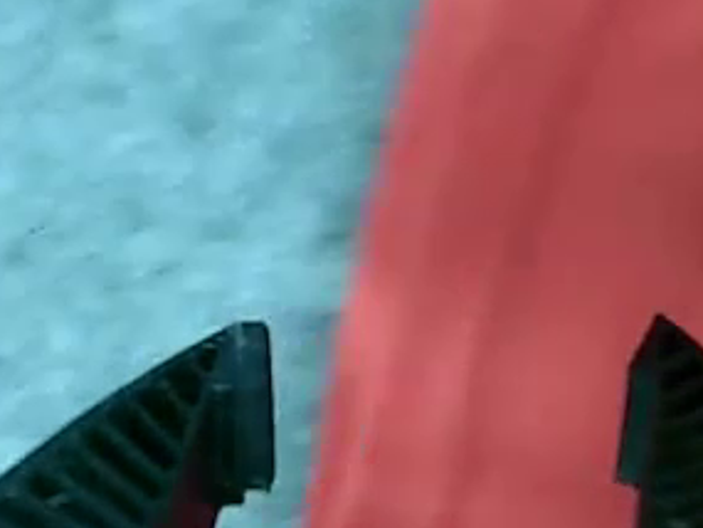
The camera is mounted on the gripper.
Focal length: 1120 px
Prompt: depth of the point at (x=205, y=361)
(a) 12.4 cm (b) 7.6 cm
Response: a

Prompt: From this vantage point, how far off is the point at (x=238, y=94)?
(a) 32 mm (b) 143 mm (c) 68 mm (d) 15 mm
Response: b

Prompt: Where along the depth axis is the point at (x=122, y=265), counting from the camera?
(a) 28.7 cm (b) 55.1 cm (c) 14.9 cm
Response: c

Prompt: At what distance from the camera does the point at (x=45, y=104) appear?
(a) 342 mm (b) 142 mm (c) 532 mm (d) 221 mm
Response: b

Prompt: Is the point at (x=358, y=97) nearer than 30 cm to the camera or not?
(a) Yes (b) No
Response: a

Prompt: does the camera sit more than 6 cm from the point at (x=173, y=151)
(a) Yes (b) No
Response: a

